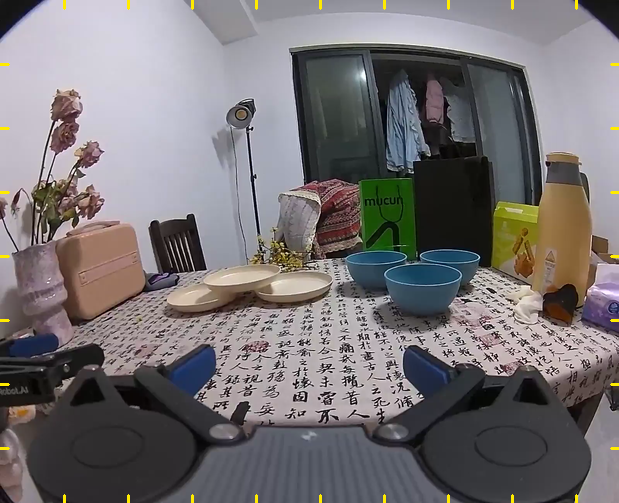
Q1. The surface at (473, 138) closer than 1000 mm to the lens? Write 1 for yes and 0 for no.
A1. 0

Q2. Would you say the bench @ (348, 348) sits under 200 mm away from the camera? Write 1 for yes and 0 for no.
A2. 0

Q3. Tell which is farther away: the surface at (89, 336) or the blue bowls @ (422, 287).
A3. The surface at (89, 336)

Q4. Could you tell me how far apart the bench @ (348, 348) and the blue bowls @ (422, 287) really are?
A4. 160 mm

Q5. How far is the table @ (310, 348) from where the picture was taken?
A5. 445 mm

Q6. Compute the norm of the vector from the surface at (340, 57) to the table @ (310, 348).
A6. 2616 mm

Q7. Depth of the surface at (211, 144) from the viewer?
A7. 1874 mm

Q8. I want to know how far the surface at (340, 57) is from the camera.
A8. 1996 mm

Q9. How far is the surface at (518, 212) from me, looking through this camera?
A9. 601 mm

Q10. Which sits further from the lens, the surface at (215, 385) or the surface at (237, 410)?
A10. The surface at (215, 385)

